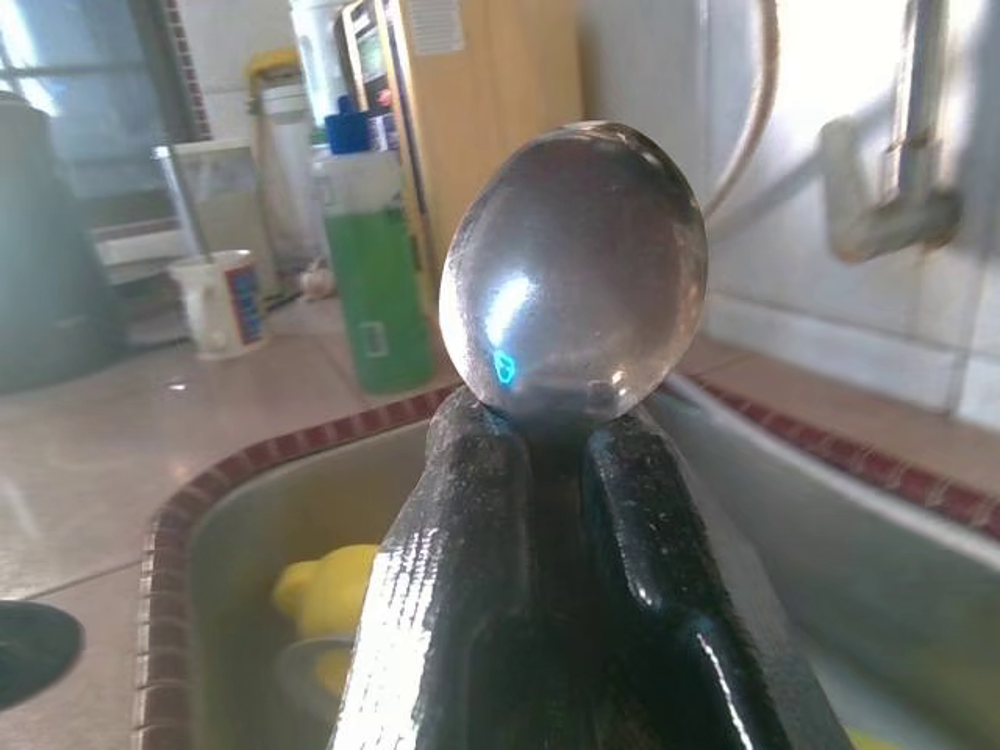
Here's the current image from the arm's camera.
(1) Exceeds 2 centimetres in width: the spoon bowl?
Options: No | Yes
Solution: Yes
(2) How far do you reckon the spoon bowl is from the green bottle?
Options: 53.6 centimetres | 25.7 centimetres | 37.1 centimetres | 77.3 centimetres
Solution: 37.1 centimetres
